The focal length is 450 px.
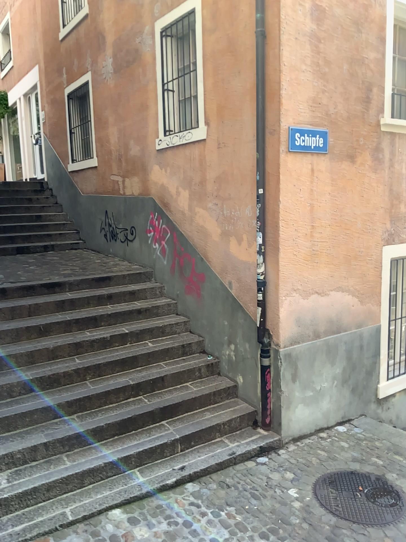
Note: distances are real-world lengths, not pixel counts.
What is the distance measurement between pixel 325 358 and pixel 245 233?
1.53 m

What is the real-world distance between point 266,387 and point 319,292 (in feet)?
3.51

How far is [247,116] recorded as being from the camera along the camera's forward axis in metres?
4.25

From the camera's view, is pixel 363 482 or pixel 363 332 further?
pixel 363 332

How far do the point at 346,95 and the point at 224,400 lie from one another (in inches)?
129

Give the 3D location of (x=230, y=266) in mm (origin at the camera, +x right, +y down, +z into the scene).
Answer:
(278, -27, 4684)

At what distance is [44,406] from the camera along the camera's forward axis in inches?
156

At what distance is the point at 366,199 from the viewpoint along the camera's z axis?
4.75 m

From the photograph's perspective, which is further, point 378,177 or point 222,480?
point 378,177

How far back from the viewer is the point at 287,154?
4066mm

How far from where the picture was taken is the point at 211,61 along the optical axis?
15.3 ft

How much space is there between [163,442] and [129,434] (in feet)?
1.04

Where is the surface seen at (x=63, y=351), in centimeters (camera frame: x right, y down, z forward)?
(-143, 84, 459)

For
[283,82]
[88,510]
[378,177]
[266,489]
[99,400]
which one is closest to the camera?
[88,510]

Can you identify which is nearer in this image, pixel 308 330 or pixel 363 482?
pixel 363 482

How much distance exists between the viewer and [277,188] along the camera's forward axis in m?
4.05

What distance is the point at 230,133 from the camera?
14.7 feet

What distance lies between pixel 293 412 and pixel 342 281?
142 cm

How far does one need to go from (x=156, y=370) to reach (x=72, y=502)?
1597 millimetres

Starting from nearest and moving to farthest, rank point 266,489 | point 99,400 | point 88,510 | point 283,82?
1. point 88,510
2. point 266,489
3. point 283,82
4. point 99,400

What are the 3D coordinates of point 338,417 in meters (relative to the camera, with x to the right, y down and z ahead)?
(1.45, 1.59, 4.84)

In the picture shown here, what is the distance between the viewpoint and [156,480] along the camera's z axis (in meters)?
3.67

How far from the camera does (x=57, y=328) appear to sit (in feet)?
15.9
